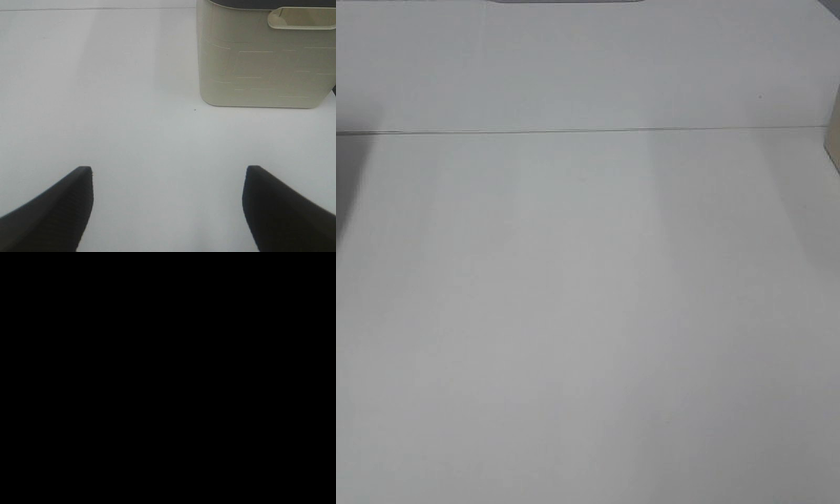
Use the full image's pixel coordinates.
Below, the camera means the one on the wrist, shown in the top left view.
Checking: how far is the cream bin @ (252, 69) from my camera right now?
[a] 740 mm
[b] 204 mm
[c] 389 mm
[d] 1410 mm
c
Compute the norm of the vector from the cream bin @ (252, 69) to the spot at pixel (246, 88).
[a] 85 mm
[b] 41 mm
b
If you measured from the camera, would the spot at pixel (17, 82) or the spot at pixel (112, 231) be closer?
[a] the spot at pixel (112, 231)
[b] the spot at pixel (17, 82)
a
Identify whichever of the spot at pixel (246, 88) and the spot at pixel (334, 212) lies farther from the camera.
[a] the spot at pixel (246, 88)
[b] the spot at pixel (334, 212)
a
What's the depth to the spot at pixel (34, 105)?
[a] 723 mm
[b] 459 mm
b
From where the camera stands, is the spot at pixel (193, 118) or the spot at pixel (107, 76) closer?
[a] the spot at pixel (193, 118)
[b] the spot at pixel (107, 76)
a
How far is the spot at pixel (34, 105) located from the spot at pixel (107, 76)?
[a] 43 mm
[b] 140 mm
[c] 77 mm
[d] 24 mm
b
